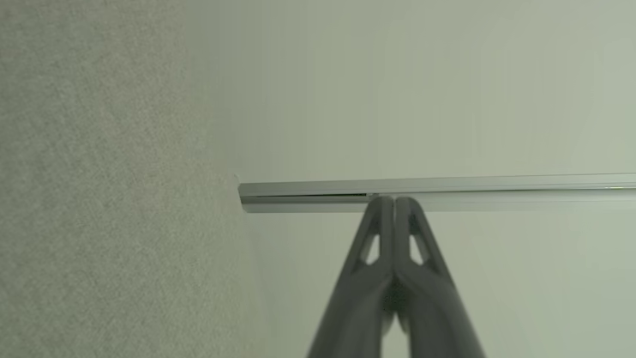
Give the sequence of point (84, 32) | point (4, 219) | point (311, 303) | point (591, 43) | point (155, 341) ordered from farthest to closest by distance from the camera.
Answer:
1. point (311, 303)
2. point (591, 43)
3. point (155, 341)
4. point (84, 32)
5. point (4, 219)

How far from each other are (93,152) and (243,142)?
525 millimetres

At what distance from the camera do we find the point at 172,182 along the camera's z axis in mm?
301

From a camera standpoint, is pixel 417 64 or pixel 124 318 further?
pixel 417 64

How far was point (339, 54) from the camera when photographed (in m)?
0.661

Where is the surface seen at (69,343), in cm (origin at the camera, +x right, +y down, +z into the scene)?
(-11.0, 7.4, 21.0)

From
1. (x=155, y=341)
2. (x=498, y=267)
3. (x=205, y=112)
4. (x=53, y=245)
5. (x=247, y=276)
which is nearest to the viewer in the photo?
(x=53, y=245)

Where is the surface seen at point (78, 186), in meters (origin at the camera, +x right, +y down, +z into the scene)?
(-0.110, 0.004, 0.221)

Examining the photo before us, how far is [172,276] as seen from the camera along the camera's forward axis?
11.50 inches

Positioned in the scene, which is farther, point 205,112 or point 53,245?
point 205,112

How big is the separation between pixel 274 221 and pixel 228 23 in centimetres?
35.0

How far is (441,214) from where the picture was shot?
2.435 ft

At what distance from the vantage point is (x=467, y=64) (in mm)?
631

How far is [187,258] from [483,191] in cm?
55.9

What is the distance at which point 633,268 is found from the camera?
726mm

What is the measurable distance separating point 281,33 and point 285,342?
24.86 inches

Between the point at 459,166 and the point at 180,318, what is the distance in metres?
0.543

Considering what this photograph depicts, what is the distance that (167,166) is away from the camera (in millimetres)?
296

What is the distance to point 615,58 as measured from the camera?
1.921 feet

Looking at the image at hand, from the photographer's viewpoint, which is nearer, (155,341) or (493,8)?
(155,341)

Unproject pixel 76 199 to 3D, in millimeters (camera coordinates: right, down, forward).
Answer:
(-110, 10, 219)

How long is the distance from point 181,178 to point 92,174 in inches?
3.27

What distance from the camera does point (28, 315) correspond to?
19.1cm
